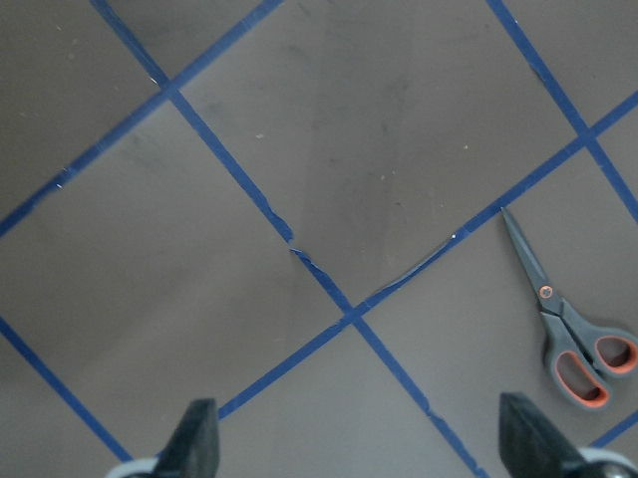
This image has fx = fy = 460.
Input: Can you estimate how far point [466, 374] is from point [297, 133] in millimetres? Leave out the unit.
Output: 251
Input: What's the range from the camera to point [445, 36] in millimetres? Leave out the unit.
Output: 362
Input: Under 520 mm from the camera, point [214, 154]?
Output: yes
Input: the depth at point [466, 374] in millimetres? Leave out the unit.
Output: 404
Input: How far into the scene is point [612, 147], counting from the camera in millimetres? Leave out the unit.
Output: 375
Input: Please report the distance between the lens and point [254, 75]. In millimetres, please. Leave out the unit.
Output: 364
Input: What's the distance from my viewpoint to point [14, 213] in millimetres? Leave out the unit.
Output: 378
